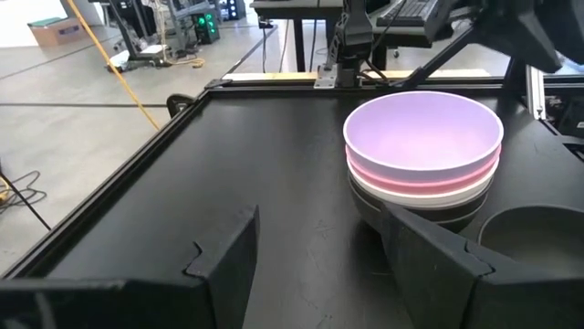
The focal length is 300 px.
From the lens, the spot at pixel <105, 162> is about 2415 mm away.
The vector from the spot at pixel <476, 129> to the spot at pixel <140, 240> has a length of 432 mm.
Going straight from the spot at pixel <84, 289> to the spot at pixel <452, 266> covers 68 mm.
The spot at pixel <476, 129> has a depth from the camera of 302 mm.
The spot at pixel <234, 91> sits 795 mm from the camera.
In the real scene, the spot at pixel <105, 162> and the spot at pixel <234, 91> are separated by 2143 mm, point to point.
